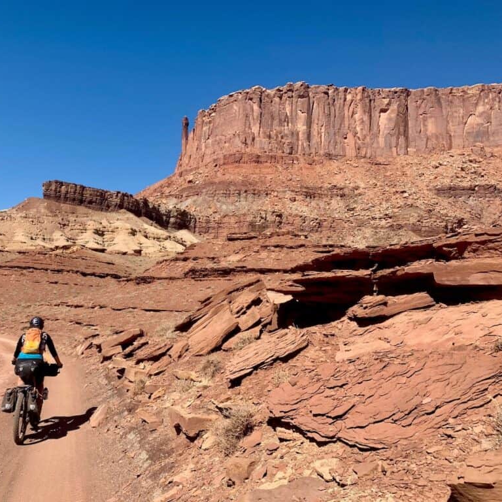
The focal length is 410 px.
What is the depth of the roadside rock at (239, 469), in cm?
417.6
